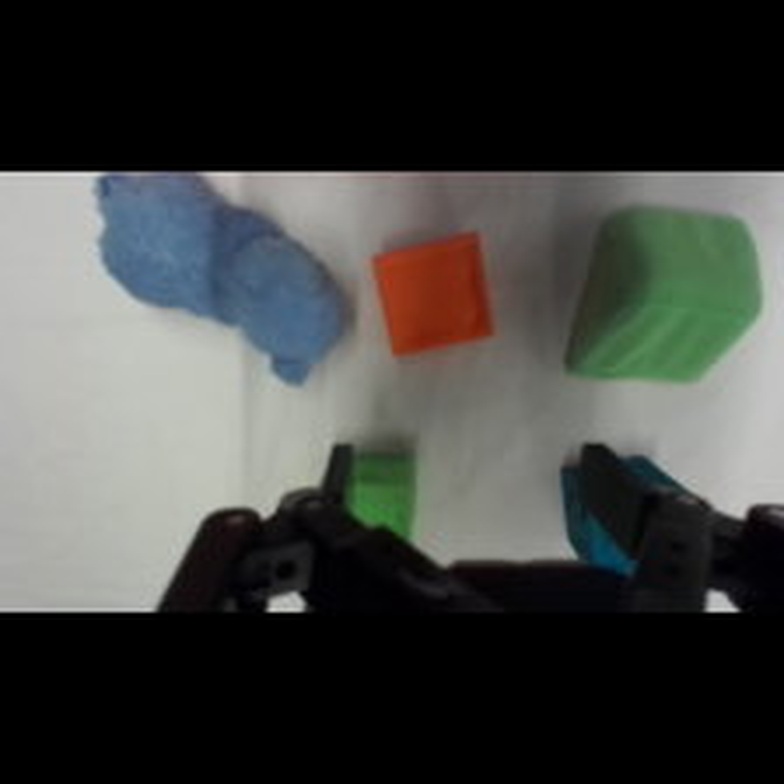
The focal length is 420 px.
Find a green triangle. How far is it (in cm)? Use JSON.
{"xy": [663, 295], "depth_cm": 21.6}
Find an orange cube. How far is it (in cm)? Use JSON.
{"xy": [432, 295], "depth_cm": 22.5}
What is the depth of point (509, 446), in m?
0.291
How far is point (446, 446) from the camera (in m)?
0.294
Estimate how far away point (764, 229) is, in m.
0.251
